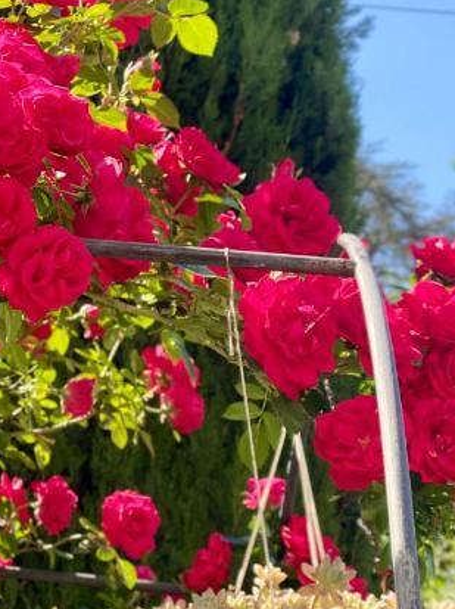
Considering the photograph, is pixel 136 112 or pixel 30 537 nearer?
pixel 136 112

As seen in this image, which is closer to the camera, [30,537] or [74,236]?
[74,236]

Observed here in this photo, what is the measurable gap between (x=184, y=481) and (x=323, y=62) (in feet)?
3.62

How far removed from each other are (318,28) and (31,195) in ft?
6.30

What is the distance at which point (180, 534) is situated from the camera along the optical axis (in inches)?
98.9

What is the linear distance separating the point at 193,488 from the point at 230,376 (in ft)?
0.80

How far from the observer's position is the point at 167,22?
1.62 meters

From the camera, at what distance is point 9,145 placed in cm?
116

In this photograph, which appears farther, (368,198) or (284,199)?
(368,198)

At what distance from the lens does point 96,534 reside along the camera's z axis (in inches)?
82.7

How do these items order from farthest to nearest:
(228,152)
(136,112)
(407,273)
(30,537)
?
1. (407,273)
2. (228,152)
3. (30,537)
4. (136,112)

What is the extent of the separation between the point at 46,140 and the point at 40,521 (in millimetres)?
964

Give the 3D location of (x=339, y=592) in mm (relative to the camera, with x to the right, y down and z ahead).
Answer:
(126, 323, 1411)

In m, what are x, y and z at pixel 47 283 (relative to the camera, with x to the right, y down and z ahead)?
(-0.17, -0.02, 1.18)

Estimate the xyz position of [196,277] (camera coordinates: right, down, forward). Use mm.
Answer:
(-37, -32, 1511)

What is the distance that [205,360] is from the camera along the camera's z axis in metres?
2.60

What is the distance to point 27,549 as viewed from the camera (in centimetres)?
209

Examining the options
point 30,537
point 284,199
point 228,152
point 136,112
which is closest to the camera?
point 284,199

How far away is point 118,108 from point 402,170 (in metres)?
4.93

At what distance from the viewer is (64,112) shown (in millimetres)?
1205

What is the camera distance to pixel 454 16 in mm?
6651

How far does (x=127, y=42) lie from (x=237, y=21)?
1.26 m

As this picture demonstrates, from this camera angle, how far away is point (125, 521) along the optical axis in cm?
194
